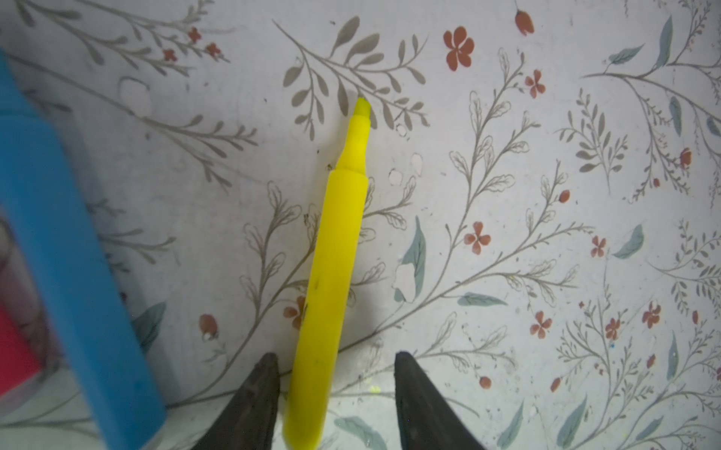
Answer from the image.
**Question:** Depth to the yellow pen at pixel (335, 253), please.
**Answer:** Approximately 8.7 cm.

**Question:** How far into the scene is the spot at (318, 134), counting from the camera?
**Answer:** Approximately 9.6 cm.

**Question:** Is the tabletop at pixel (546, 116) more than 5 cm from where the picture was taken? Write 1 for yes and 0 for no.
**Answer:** 1

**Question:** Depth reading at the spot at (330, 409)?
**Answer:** Approximately 10.5 cm.

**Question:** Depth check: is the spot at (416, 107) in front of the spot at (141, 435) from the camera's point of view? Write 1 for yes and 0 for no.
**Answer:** 0

